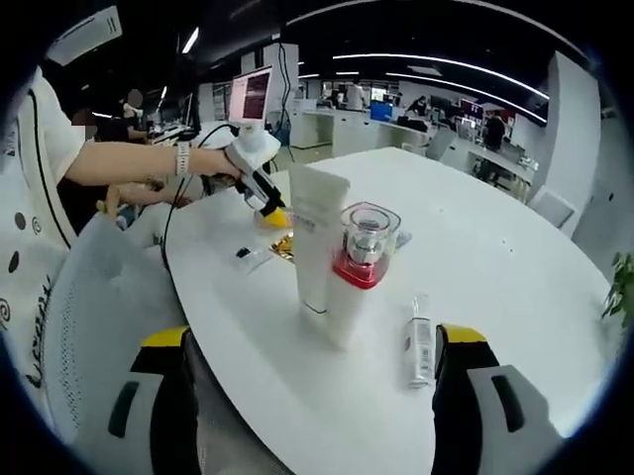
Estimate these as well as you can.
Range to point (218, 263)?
approx. 33.3 centimeters
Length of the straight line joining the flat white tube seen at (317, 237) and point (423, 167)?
approx. 84.7 centimeters
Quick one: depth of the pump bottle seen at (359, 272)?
approx. 14.9 centimeters
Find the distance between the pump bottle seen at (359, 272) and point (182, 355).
approx. 12.5 centimeters
